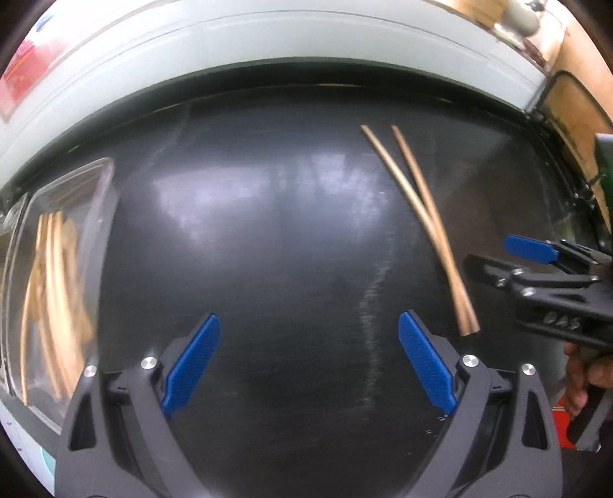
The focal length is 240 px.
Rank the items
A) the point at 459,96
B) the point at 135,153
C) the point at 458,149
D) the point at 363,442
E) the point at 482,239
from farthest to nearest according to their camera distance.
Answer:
the point at 459,96 → the point at 458,149 → the point at 135,153 → the point at 482,239 → the point at 363,442

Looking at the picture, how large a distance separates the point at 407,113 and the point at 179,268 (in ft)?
1.088

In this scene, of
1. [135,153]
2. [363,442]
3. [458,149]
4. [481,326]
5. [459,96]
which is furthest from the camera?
[459,96]

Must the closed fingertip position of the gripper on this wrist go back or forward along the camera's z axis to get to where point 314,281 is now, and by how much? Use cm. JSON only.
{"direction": "forward", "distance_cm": 4.3}

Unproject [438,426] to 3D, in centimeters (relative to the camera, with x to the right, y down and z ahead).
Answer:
(11.0, 14.8, 13.0)

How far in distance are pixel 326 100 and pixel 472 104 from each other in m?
0.304

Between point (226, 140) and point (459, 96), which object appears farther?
point (459, 96)

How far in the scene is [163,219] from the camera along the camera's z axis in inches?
7.37

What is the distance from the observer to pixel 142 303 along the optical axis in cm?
15.8

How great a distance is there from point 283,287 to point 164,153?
0.680 feet

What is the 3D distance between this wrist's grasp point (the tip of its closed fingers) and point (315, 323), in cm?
3.7

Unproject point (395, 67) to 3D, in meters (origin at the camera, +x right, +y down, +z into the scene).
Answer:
(0.133, -0.274, 0.256)

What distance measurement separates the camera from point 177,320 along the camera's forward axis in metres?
0.156

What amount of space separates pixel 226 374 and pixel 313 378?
62mm

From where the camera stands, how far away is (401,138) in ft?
0.775

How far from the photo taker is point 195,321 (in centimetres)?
15.7

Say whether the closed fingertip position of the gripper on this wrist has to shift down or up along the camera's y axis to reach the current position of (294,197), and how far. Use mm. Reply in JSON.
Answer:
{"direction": "up", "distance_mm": 80}

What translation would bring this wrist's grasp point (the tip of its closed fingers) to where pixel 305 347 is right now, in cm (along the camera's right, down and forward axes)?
(0.0, 3.4, 2.5)

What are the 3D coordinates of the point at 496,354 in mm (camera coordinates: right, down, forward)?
(181, 100, 152)

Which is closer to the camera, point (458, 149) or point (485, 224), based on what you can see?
point (485, 224)

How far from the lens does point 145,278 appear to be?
0.166 m

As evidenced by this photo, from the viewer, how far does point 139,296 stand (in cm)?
16.0

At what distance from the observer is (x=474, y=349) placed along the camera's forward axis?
155 millimetres

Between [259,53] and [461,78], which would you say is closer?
[259,53]

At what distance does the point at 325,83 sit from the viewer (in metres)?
0.277

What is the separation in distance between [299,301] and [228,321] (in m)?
0.055

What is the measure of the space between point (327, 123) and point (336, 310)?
0.203m
